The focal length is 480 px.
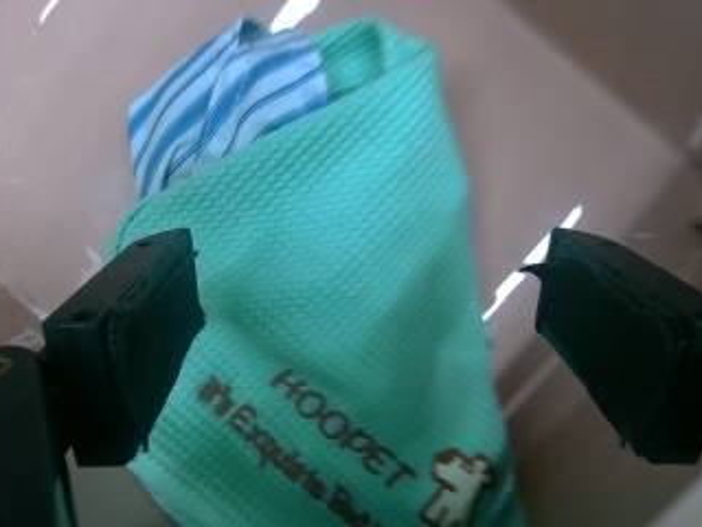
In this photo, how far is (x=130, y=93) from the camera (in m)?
0.152

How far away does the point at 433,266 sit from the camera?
139 millimetres

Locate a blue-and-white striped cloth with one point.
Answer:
(222, 93)

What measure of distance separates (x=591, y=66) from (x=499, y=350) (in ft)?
0.301

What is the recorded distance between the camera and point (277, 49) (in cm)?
13.3

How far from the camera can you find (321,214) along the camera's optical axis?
131 millimetres

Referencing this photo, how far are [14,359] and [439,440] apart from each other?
0.360 ft

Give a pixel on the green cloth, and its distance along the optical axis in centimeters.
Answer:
(343, 330), 13.5 centimeters

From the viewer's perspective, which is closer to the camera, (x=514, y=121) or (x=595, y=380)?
(x=595, y=380)

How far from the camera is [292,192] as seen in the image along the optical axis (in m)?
0.130

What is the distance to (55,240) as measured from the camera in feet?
0.520

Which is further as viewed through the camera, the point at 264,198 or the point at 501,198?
the point at 501,198

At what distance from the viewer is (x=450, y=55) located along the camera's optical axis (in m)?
0.147

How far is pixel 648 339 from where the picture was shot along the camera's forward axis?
0.072 metres

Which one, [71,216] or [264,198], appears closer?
[264,198]

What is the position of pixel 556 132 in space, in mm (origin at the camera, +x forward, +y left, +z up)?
(149, -64, 41)

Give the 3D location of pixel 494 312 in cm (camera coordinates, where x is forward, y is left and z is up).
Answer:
(15.5, -4.6, -1.6)

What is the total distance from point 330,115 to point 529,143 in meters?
0.066

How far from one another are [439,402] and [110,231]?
0.392 feet
